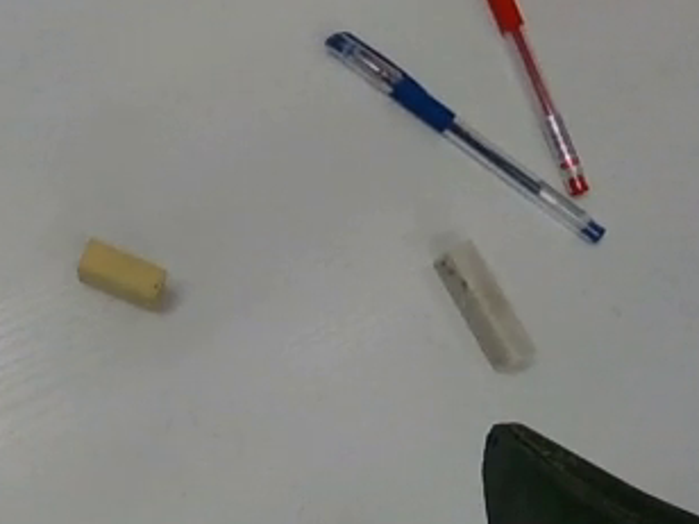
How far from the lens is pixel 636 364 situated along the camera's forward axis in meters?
0.401

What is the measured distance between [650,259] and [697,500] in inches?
4.22

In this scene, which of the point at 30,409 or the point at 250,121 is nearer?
the point at 30,409

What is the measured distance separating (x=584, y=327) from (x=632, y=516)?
12.00 inches

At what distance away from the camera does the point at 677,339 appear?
1.344 ft

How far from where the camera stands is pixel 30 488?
316mm

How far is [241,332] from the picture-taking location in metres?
0.356

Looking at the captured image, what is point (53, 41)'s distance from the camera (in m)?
0.371

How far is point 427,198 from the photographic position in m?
0.397

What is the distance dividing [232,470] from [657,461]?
0.183 meters

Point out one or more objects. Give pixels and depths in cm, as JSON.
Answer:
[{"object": "beige stub", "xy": [123, 273], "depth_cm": 33.0}, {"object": "pale stub", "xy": [482, 302], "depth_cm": 36.9}, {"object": "blue pen", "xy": [461, 137], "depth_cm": 40.6}, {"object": "red pen", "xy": [523, 46], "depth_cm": 42.7}]

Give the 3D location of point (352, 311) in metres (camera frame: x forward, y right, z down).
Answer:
(0.372, 0.001, 0.021)

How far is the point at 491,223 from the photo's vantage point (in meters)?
0.401

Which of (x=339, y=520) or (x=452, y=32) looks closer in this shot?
(x=339, y=520)

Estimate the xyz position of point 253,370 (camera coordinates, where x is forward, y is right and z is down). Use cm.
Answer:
(35.3, -3.9, 4.4)

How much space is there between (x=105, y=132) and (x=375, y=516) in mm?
192

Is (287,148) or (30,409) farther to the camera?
(287,148)

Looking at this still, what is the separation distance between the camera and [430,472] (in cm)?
36.1
